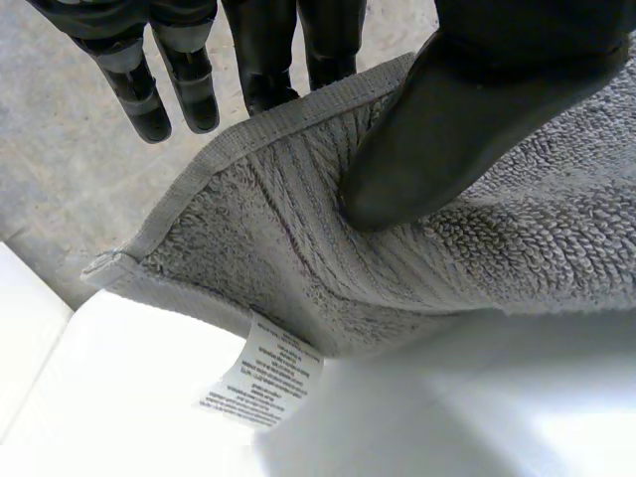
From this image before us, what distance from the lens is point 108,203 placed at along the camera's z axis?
598 mm

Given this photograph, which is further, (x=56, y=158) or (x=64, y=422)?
(x=56, y=158)

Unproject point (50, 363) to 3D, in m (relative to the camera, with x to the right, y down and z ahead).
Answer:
(-0.325, 0.147, 0.468)

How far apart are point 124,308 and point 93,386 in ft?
0.476

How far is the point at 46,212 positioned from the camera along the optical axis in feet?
1.883

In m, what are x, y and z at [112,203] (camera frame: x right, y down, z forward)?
(-0.319, -0.060, 0.600)

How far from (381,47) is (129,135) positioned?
436mm

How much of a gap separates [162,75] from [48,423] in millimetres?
467

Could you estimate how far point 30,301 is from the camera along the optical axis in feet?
1.722

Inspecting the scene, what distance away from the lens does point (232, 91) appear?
1.999 ft

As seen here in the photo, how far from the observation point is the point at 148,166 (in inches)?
23.66

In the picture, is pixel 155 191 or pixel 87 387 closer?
pixel 87 387

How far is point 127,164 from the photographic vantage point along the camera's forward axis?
59.1 centimetres

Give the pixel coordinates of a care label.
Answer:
(263, 386)

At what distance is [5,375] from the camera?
406 mm

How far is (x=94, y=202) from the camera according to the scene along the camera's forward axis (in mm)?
591

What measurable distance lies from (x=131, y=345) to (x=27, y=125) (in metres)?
0.373

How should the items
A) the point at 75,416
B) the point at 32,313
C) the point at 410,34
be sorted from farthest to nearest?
the point at 410,34, the point at 32,313, the point at 75,416
